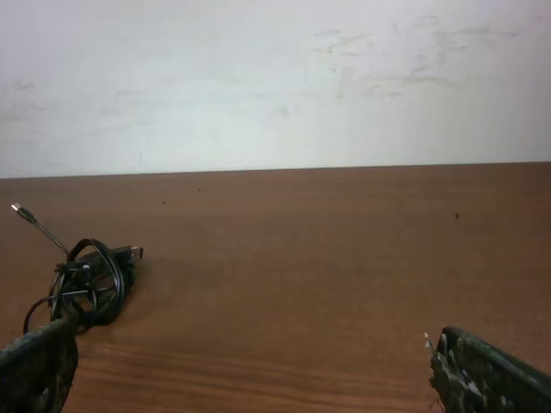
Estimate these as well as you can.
How much larger is the depth of the spot at pixel column 138, row 171 than that of the spot at pixel column 343, row 363? (Unit: m) Answer in a sentence.
Answer: Relative to the spot at pixel column 343, row 363, the spot at pixel column 138, row 171 is further back by 0.398 m.
Need the closer of the spot at pixel column 45, row 333 and the spot at pixel column 154, row 80 to the camera. Answer in a sentence.
Answer: Between the spot at pixel column 45, row 333 and the spot at pixel column 154, row 80, the lens is nearest to the spot at pixel column 45, row 333.
The spot at pixel column 444, row 109 is less than 0.3 m from camera, true?
Answer: no
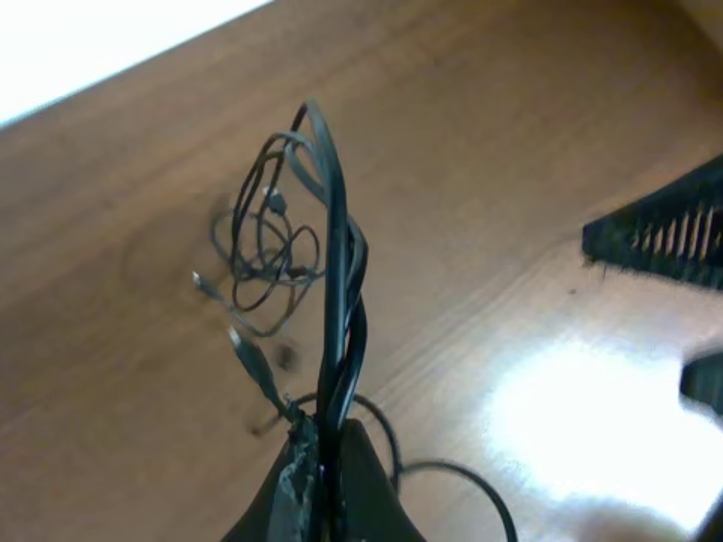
How much larger is the depth of the spot at pixel column 613, row 378 than that of the spot at pixel column 151, row 204? (Unit: m) Answer in a sentence.
Answer: Relative to the spot at pixel column 151, row 204, the spot at pixel column 613, row 378 is further back by 0.092 m.
Need the closer of the spot at pixel column 440, row 333 and the spot at pixel column 79, row 207 to the camera. Answer in a sentence.
Answer: Between the spot at pixel column 440, row 333 and the spot at pixel column 79, row 207, the lens is nearest to the spot at pixel column 79, row 207.
The spot at pixel column 348, row 26 is less than 1 m from camera, true?
Answer: yes
